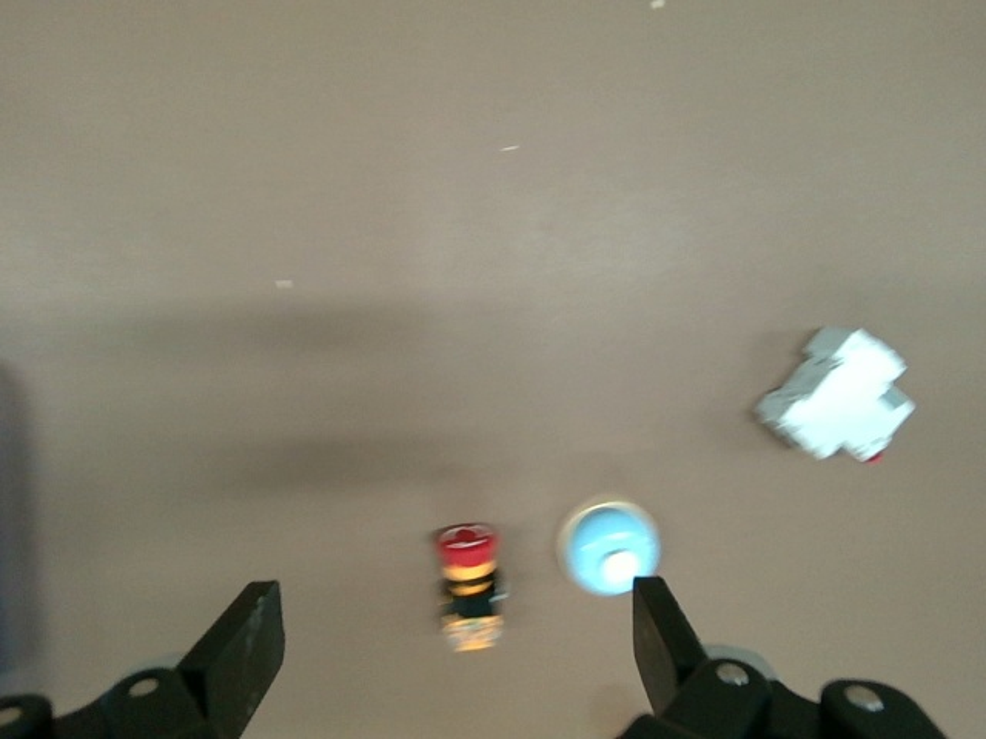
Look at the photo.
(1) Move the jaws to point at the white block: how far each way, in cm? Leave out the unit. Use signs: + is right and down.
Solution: 23, -2
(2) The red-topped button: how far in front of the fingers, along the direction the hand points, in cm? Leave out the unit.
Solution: 21
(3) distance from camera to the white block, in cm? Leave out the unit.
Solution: 38
